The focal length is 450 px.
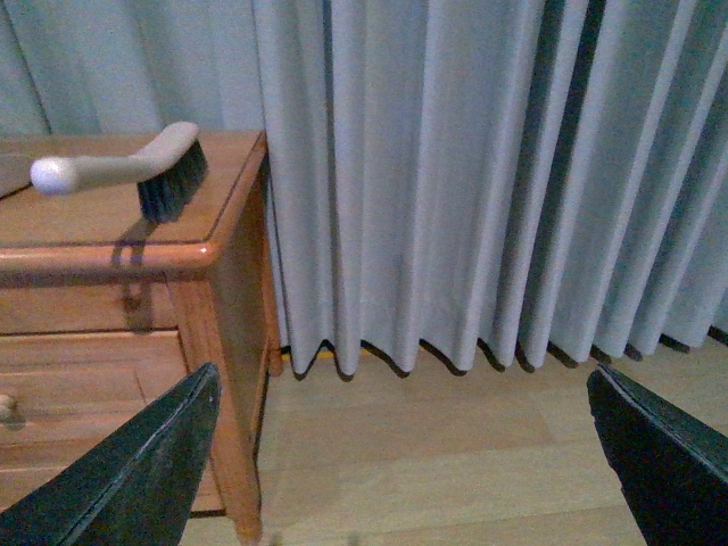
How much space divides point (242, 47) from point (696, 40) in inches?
26.11

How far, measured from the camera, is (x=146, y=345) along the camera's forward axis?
438 mm

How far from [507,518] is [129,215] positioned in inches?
26.50

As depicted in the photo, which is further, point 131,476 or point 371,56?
point 371,56

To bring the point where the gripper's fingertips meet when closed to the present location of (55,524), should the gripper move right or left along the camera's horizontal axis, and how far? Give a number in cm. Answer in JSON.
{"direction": "left", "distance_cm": 4.9}

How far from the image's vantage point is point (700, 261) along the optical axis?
0.905 metres

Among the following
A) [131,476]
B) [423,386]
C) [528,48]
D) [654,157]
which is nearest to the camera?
[131,476]

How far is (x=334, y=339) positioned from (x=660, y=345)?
0.784m

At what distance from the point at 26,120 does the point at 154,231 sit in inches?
17.84

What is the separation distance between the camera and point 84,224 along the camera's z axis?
42.3 cm

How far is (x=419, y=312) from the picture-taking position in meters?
0.865

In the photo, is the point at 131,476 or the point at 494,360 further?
the point at 494,360

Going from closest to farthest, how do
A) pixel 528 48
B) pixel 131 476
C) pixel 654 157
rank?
pixel 131 476 < pixel 528 48 < pixel 654 157

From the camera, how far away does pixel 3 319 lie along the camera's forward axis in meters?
0.412

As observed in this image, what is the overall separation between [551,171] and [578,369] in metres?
0.474

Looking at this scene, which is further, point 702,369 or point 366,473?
point 702,369

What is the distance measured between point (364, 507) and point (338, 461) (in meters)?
0.102

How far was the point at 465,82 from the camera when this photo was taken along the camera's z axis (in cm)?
70.9

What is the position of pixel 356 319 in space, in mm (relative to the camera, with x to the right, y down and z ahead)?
(-14, 77, 854)

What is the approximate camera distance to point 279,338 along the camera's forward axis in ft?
2.980

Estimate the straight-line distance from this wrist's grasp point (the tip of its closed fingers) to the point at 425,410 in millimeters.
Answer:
841

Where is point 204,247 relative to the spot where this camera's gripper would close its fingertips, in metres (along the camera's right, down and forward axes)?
(-0.143, -0.049, 0.282)

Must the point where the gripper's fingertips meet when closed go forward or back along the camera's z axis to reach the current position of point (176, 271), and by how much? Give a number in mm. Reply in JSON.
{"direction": "forward", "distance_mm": 302}

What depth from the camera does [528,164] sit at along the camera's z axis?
0.722 m

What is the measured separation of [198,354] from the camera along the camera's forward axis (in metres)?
0.449

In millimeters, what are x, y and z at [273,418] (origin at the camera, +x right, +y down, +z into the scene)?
(-178, 274, 887)

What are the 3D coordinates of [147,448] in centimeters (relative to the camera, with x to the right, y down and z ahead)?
(-3.6, 2.8, 7.4)
